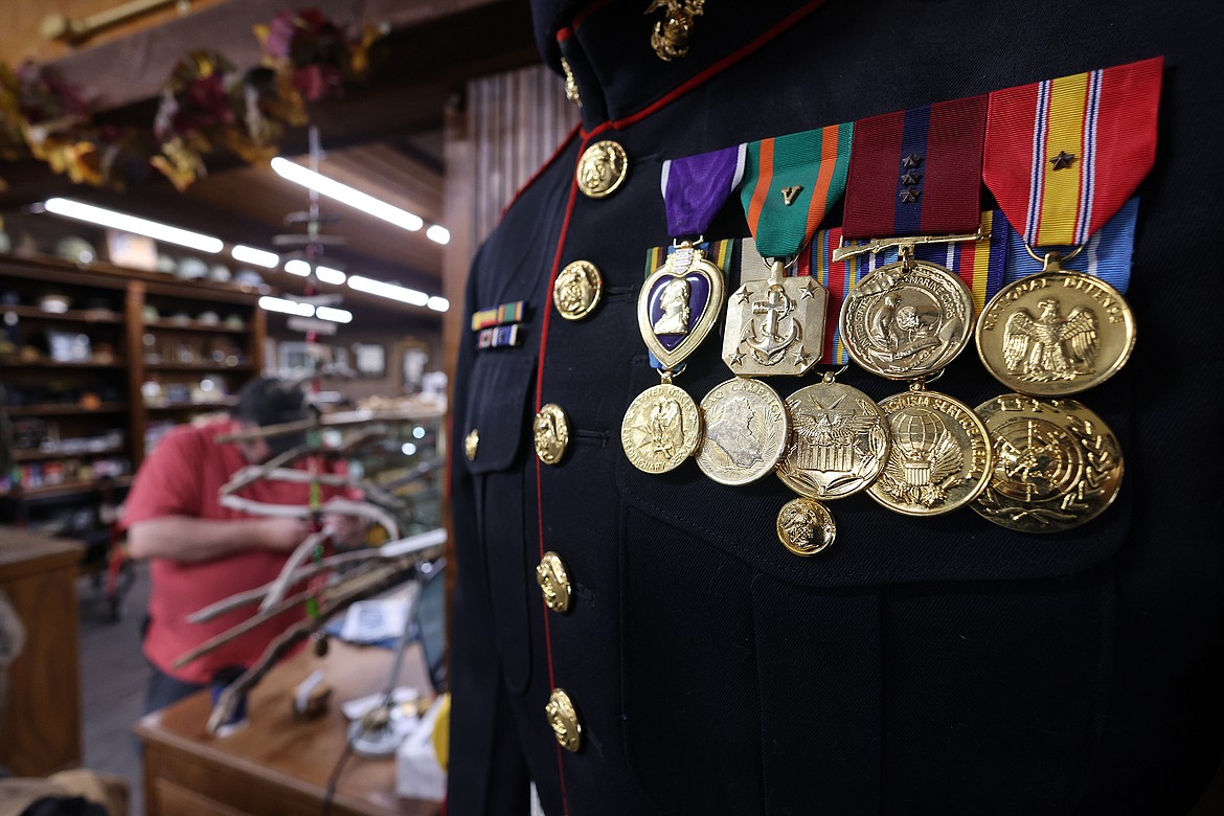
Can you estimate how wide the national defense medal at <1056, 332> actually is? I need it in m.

0.032 metres

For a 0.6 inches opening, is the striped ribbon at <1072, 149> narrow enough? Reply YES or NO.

NO

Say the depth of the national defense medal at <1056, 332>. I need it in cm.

12.7 centimetres

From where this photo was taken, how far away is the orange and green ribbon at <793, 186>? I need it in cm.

15.6 centimetres

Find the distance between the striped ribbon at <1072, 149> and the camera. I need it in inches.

5.1 inches

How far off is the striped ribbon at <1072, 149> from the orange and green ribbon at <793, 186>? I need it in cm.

5.6 centimetres

